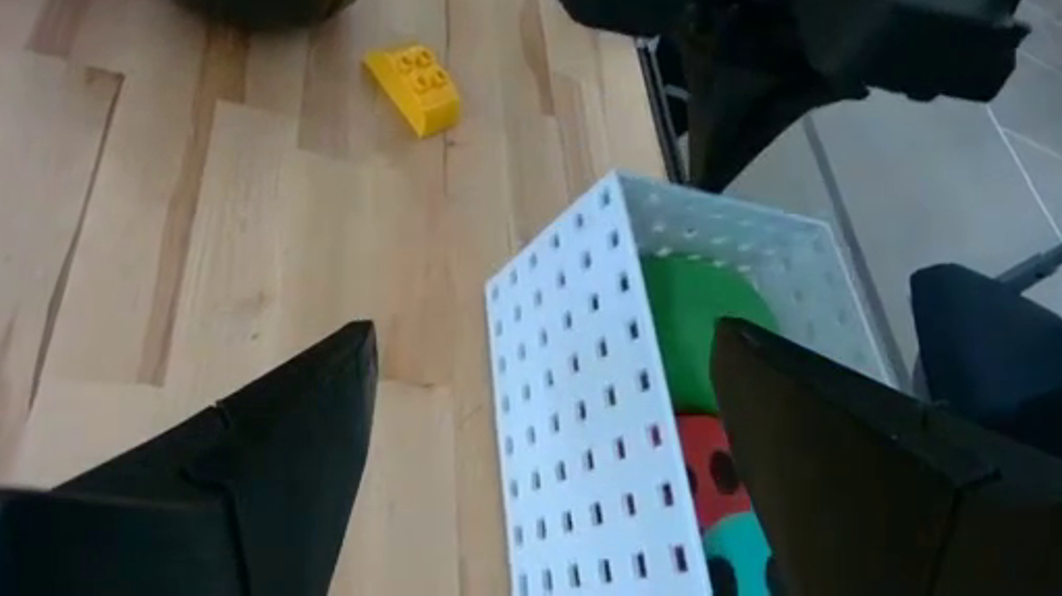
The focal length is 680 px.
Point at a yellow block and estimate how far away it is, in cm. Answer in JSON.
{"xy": [412, 86], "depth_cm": 39.8}
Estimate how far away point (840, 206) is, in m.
2.407
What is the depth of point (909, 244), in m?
2.494
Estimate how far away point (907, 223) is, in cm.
257.1
